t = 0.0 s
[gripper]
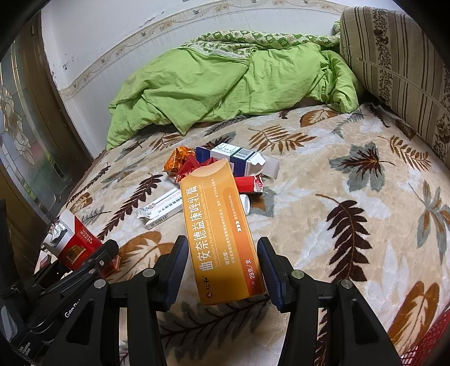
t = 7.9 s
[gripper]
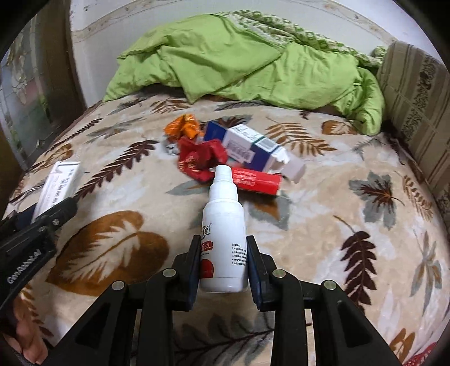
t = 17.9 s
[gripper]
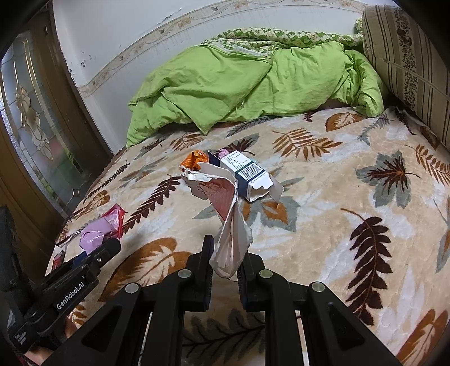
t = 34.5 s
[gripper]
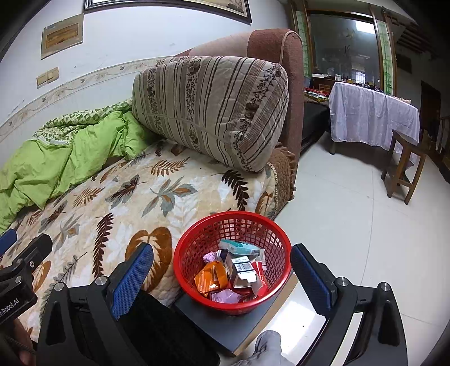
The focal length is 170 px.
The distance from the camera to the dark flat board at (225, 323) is 32 cm.
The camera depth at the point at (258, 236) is 37 cm.
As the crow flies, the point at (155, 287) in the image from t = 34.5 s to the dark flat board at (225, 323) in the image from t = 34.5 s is 19 cm.
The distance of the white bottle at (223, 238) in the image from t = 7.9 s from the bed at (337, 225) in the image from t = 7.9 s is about 17 cm.
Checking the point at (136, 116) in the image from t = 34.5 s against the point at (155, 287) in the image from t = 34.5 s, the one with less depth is the point at (155, 287) in the image from t = 34.5 s.
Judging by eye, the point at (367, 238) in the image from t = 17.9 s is 15 cm from the camera.
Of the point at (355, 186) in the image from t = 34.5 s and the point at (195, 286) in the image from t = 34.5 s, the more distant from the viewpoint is the point at (355, 186) in the image from t = 34.5 s.
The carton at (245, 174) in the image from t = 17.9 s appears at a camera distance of 25 cm.
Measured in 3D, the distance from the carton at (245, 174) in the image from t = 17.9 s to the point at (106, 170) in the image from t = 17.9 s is 70 cm.
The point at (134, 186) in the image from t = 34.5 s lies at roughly 54 cm from the camera.
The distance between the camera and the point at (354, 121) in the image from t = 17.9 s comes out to 35 cm.
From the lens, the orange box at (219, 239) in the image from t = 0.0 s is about 12 cm away.
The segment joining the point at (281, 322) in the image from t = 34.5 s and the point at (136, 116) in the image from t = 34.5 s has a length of 113 cm.
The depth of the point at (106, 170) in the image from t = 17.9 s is 66 cm.
